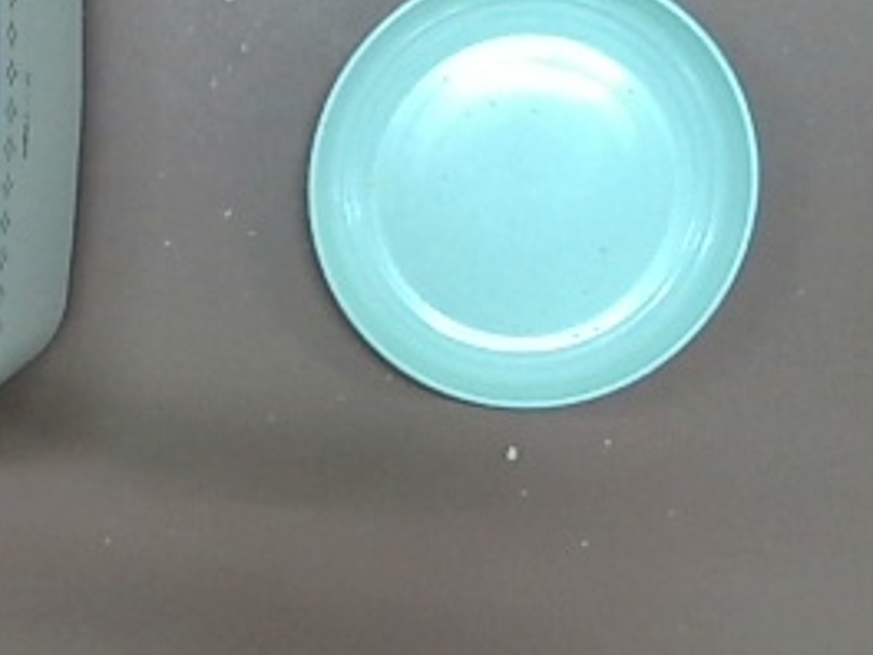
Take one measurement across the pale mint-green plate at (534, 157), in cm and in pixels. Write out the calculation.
Actual span ≈ 19.6 cm
Edge pixels: (312, 183), (755, 183)
Span in the image = 755 − 312 = 443 px
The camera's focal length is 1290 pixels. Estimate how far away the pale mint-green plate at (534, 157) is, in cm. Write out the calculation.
Depth = focal length × actual span ÷ span in the image = 1290 × 19.6 ÷ 443 = 57.1 cm
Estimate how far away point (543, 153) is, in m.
0.58
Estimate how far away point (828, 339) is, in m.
0.60
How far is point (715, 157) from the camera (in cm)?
56.9
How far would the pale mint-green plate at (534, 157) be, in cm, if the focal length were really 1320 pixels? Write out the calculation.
Depth = focal length × actual span ÷ span in the image = 1320 × 19.6 ÷ 443 = 58.4 cm
